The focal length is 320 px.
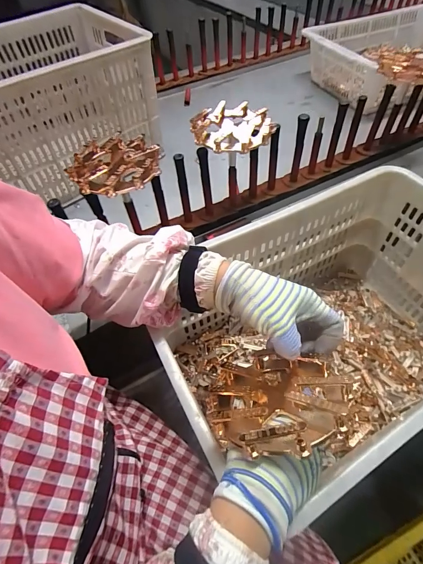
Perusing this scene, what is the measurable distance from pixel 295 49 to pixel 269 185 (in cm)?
80.3

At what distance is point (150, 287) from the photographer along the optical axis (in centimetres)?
36.1

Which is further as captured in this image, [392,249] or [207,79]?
[207,79]

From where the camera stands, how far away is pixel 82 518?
0.785 ft

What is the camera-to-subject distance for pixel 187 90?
3.469 ft

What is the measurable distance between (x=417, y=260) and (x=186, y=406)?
1.756ft

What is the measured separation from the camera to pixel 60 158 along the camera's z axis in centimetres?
64.6

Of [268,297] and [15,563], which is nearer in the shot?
[15,563]

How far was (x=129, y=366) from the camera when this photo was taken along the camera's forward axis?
633 mm

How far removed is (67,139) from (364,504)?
1391mm

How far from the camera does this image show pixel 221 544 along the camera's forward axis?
236 millimetres

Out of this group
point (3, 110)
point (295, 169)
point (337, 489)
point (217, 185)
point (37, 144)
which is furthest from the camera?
point (217, 185)

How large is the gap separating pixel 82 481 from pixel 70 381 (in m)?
0.075

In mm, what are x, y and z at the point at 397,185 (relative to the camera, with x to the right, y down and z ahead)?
(338, -176, 581)

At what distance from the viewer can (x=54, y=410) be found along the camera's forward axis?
0.795 feet

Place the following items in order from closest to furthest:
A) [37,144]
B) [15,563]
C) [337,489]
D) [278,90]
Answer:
1. [15,563]
2. [337,489]
3. [37,144]
4. [278,90]

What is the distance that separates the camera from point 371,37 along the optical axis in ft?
3.470

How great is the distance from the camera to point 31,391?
0.759 feet

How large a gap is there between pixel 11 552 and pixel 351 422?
506mm

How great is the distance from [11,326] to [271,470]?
0.236m

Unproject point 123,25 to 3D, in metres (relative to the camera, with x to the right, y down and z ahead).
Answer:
(-0.184, -0.536, 0.666)

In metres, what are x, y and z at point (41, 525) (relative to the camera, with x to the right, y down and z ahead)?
(-0.117, 0.167, 0.220)

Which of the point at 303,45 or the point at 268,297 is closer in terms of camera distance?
the point at 268,297
